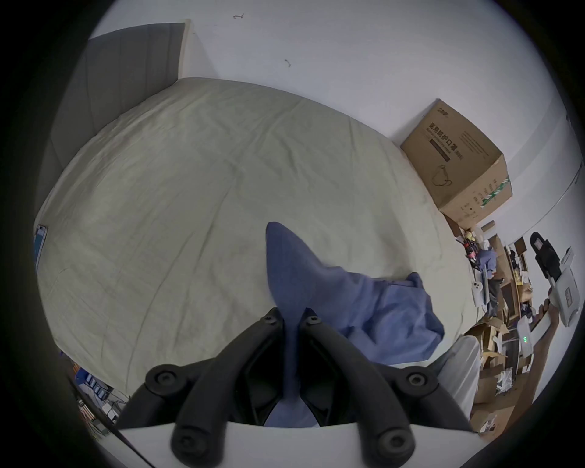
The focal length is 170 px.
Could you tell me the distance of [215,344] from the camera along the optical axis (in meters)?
0.17

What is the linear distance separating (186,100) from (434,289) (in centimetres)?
103.8

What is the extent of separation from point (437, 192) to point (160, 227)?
113.1cm

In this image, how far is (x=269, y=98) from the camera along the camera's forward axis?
599 mm

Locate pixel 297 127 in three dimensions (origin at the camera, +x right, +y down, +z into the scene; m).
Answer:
(0.014, -0.355, 0.505)

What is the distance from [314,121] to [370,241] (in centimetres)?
52.7

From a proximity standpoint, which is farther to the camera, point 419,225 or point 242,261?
point 419,225

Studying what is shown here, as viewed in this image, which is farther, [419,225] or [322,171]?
[419,225]

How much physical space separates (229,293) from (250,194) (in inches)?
6.98

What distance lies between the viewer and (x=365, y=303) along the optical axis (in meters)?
0.26

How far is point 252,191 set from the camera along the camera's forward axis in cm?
31.0

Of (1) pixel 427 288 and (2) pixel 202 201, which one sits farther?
(1) pixel 427 288

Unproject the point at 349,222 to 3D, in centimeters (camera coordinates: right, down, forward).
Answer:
(12.2, -2.5, 36.0)

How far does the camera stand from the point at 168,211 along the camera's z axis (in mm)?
235

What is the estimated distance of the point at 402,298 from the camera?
273 mm

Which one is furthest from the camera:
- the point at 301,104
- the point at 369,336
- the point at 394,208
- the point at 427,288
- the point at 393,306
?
the point at 301,104

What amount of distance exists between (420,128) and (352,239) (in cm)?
114.0

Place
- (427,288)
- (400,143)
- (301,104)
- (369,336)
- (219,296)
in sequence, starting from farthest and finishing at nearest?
(400,143)
(301,104)
(427,288)
(369,336)
(219,296)

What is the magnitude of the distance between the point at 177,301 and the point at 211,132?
15.61 inches

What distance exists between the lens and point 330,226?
13.19 inches

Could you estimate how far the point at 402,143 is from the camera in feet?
3.22

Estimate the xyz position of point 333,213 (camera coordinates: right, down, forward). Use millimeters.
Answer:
(85, -45, 356)

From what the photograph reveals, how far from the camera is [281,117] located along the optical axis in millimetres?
516
